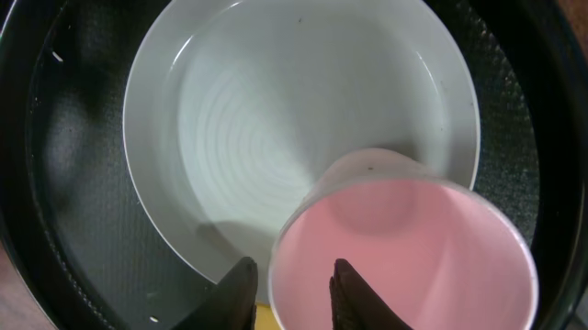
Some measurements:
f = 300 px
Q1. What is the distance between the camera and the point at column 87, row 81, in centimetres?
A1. Roughly 19.1 cm from the viewpoint.

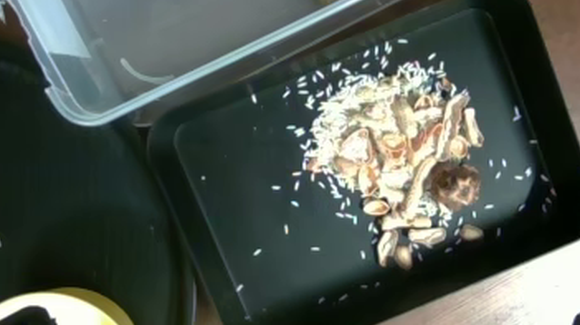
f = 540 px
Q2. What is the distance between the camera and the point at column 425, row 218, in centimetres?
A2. Roughly 39.2 cm from the viewpoint.

